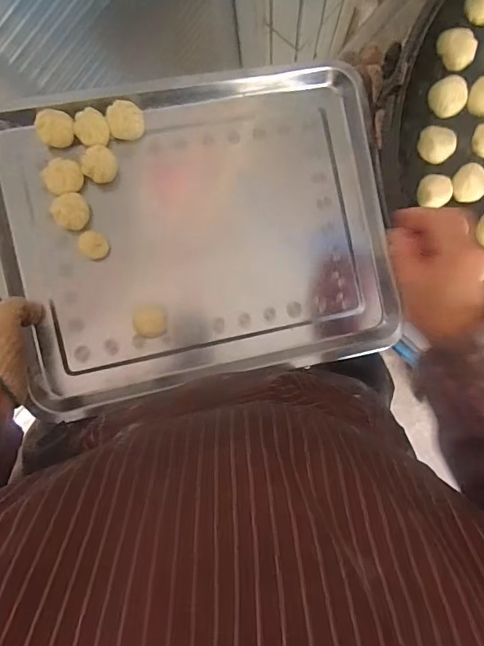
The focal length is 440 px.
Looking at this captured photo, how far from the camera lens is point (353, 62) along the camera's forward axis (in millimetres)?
517

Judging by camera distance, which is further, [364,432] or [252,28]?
[252,28]

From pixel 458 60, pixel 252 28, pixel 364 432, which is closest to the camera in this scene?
pixel 364 432

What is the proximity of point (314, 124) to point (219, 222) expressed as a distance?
16.5cm

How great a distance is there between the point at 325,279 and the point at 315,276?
1.3 cm

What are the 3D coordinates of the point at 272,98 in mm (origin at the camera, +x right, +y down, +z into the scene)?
(36, -258, 506)

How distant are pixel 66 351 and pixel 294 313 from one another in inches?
10.08

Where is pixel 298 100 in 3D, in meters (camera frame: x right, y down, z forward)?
(0.066, -0.259, 0.513)

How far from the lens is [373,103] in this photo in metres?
0.514

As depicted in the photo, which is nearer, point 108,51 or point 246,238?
point 246,238

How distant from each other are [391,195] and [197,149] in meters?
0.227

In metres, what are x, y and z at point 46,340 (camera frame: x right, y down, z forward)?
(-0.213, 0.019, 0.479)

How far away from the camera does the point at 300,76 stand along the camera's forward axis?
0.505 m

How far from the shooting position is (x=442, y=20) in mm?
504

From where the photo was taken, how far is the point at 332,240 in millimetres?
522

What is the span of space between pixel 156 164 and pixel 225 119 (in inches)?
3.69

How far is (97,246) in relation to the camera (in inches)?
18.51

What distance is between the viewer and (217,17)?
796mm

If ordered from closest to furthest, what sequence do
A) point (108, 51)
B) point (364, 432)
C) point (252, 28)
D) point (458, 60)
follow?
point (364, 432), point (458, 60), point (108, 51), point (252, 28)

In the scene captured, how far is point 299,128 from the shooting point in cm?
51.7

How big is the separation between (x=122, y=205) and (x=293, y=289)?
0.712 ft

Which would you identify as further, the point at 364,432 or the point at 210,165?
the point at 210,165

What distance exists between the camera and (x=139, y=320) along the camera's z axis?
0.466 metres
